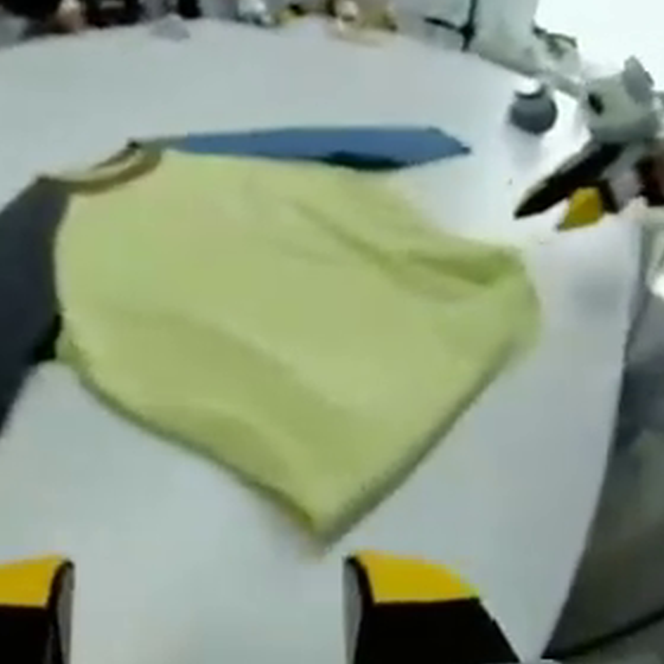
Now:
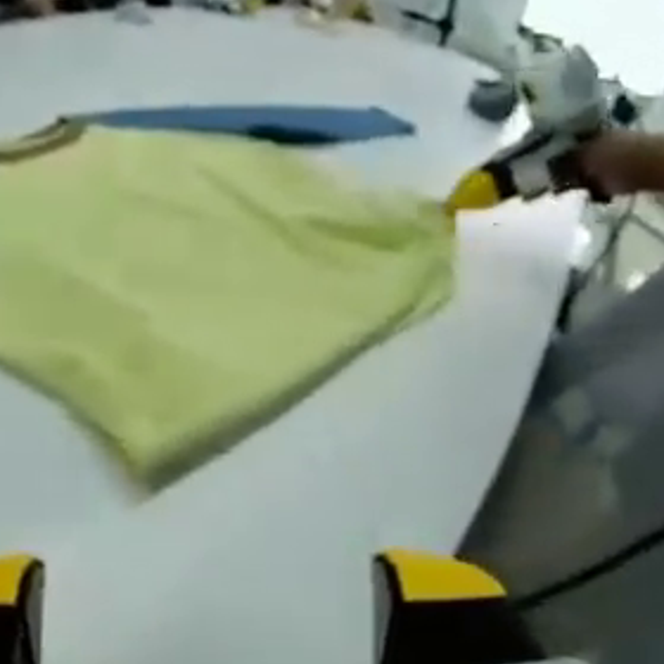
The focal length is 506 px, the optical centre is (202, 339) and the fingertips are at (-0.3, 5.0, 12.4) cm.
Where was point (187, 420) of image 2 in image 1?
[351, 475]
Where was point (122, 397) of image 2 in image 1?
[284, 453]
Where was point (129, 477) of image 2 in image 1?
[305, 536]
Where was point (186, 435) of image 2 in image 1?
[353, 490]
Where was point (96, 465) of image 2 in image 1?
[259, 523]
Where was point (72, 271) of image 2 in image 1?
[193, 315]
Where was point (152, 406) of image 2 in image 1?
[317, 462]
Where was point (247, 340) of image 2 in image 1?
[384, 386]
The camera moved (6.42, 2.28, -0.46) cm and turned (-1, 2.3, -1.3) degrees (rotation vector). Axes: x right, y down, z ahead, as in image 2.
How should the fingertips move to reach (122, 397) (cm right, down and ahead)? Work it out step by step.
In image 1: (284, 453)
Lens distortion: small
Without the rotation = (284, 453) rotated by (1, -2.3, 1.3) degrees = (261, 445)
Shift in x = 261 - 122 = 139 px
Pixels from centre = 261 - 202 = 59 px
Depth = (focal length * move right - pixels from centre * move ahead) / shift = (506 * 6.42 - 59 * (-0.46)) / 139 = (3248.52 - (-27.14)) / 139 = 3275.66 / 139 = 23.6 cm
Right of the camera = (x - centre x) * depth / focal length = (122 - 202) * 23.6 / 506 = -3.7 cm
Down from the camera = (y - centre y) * depth / focal length = (397 - 339) * 23.6 / 506 = 2.7 cm
From the fingertips = (right, down, depth) - fingertips = (-3.7, 2.7, 23.6) - (-0.3, 5.0, 12.4) = (-3.4, -2.3, 11.2) cm
Between the fingers? no
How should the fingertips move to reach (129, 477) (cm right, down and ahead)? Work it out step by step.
In image 1: (305, 536)
Lens distortion: significant, but it mostly cancels in the depth
Without the rotation = (305, 536) rotated by (1, -2.3, 1.3) degrees = (279, 527)
Shift in x = 279 - 129 = 150 px
Pixels from centre = 279 - 202 = 77 px
Depth = (focal length * move right - pixels from centre * move ahead) / shift = (506 * 6.42 - 77 * (-0.46)) / 150 = (3248.52 - (-35.42)) / 150 = 3283.94 / 150 = 21.9 cm
Right of the camera: about -3.3 cm
Down from the camera: about 6.2 cm
From the fingertips = (right, down, depth) - fingertips = (-3.3, 6.2, 21.9) - (-0.3, 5.0, 12.4) = (-3.0, 1.2, 9.5) cm
Between the fingers? no
